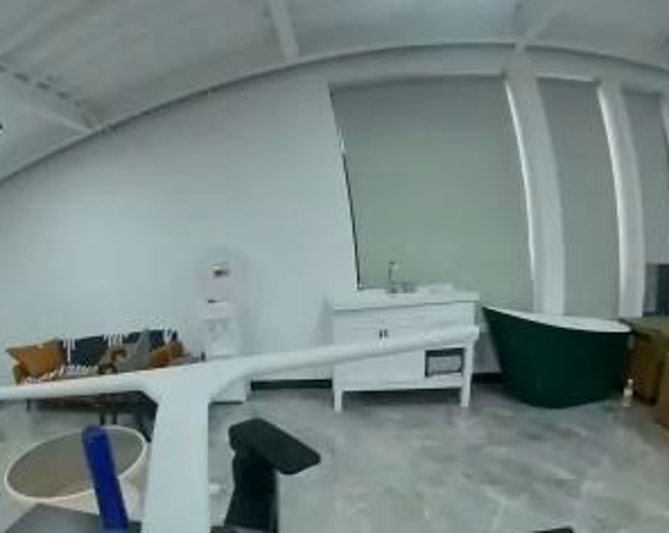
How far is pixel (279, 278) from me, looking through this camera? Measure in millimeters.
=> 2820 millimeters
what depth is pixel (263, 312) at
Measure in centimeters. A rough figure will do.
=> 282 centimeters
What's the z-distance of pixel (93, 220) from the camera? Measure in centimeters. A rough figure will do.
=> 272 centimeters
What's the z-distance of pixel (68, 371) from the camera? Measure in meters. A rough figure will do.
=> 2.35 meters
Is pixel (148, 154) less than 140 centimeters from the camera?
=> No
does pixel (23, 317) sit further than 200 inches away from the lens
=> No
